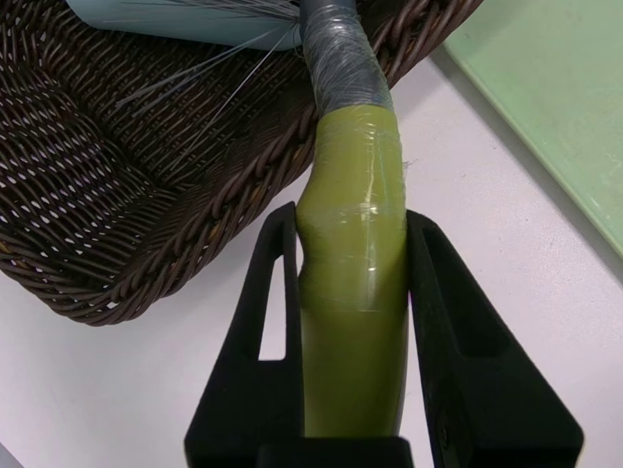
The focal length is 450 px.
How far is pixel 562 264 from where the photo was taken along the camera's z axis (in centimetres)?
24.2

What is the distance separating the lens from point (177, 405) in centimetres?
31.1

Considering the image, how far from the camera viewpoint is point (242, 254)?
0.279 metres

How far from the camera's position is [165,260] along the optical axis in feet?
0.593

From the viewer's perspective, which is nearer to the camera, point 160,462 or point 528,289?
point 528,289

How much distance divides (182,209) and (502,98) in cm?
17.5

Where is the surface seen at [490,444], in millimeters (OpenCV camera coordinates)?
(25, 30, 62)

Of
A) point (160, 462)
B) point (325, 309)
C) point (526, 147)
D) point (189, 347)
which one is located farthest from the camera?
point (160, 462)

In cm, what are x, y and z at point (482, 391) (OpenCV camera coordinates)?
(2.7, 2.5, 7.0)

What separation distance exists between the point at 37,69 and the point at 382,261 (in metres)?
0.254

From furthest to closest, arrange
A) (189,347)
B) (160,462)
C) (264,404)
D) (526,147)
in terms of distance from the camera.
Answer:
(160,462) → (189,347) → (526,147) → (264,404)

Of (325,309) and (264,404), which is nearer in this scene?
(264,404)

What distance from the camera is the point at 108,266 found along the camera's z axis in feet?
0.683

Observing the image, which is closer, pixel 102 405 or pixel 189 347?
pixel 189 347

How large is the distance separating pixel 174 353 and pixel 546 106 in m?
0.270

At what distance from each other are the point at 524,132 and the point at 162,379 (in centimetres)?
27.4

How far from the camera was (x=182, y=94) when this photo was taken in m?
0.256

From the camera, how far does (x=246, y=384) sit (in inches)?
2.90

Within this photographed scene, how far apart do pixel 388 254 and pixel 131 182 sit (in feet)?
0.650

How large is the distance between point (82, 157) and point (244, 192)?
0.130 m

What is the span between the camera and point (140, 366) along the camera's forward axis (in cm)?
31.1

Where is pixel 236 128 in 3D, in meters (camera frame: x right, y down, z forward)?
(-0.043, -0.060, 0.256)

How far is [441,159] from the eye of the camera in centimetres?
24.5
